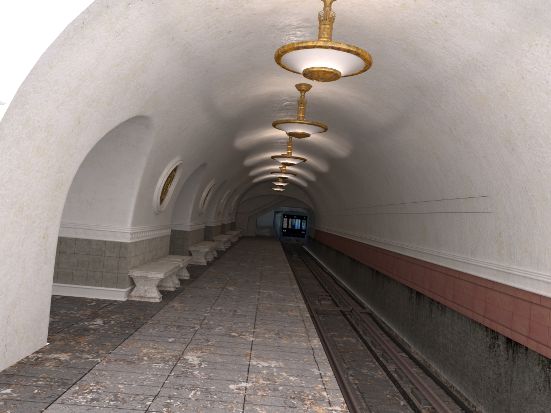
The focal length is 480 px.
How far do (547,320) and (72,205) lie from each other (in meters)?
7.12

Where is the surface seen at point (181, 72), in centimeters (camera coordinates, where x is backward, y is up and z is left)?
(-618, 173, 122)

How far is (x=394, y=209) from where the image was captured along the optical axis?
12044 mm

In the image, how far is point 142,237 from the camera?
8.80 meters

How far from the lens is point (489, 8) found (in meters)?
4.32

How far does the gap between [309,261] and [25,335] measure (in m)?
24.3

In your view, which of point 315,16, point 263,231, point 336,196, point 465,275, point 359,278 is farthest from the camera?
point 263,231

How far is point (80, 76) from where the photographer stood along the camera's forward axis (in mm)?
4385

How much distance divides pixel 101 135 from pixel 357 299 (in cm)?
1266

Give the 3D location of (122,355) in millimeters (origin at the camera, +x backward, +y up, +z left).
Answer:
(-5114, -1594, 1641)

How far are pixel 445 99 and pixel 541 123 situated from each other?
1631mm

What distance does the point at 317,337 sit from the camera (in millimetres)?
6582

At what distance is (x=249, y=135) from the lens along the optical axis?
1298 cm

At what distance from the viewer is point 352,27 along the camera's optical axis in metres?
5.79

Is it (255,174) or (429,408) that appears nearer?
(429,408)

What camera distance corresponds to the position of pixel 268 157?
18.9 meters

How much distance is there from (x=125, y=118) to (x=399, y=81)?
3867mm

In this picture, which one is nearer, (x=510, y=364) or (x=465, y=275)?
(x=510, y=364)

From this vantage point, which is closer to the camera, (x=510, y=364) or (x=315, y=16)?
(x=315, y=16)

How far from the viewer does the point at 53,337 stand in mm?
5519

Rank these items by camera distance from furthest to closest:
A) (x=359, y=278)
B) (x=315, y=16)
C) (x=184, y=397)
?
(x=359, y=278)
(x=315, y=16)
(x=184, y=397)

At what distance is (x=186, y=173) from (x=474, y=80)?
724 cm

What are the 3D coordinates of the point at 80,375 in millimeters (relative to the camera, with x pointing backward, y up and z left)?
(-4415, -1566, 1805)
